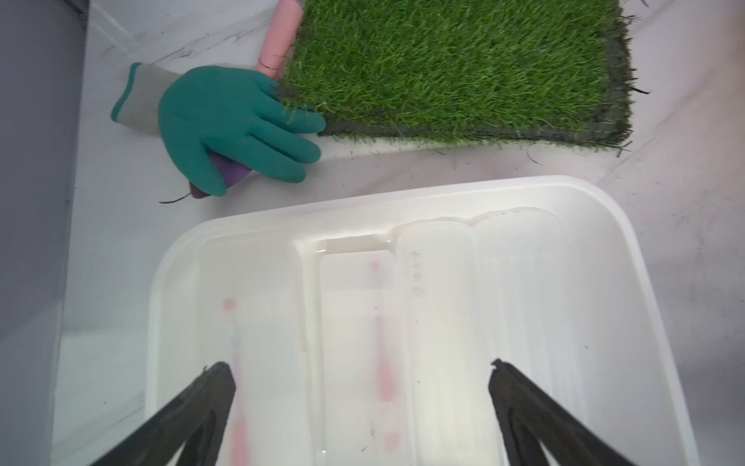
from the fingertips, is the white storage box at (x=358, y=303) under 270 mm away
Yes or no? yes
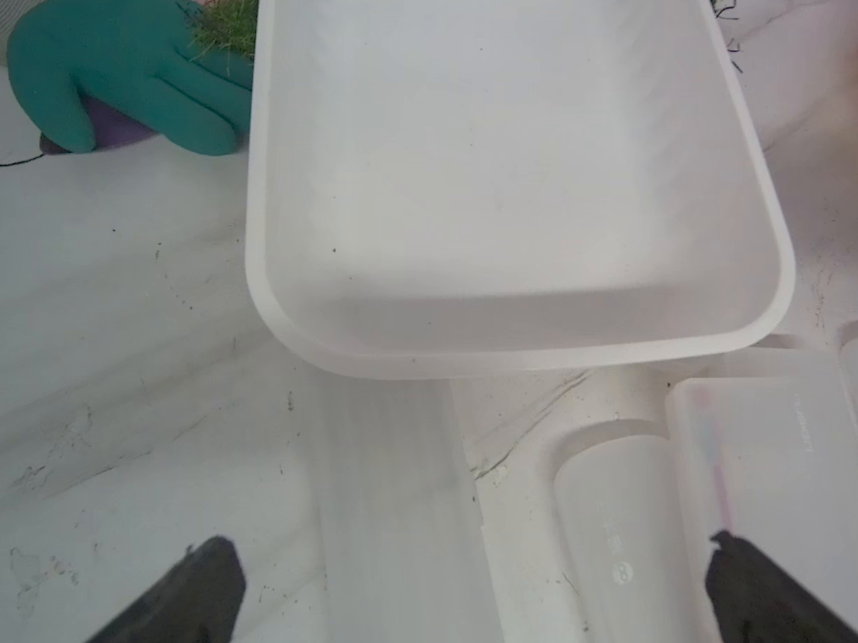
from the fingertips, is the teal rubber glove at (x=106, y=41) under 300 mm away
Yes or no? no
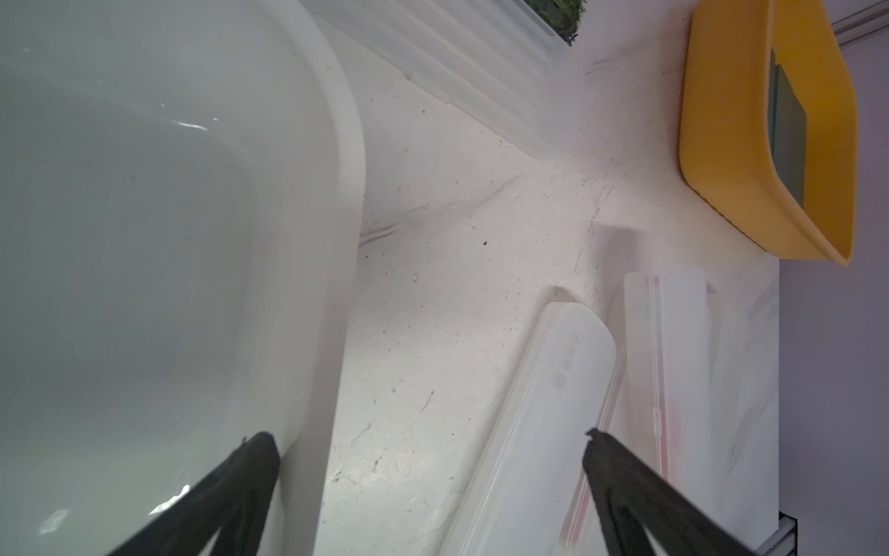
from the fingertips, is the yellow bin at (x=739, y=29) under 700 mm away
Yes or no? yes
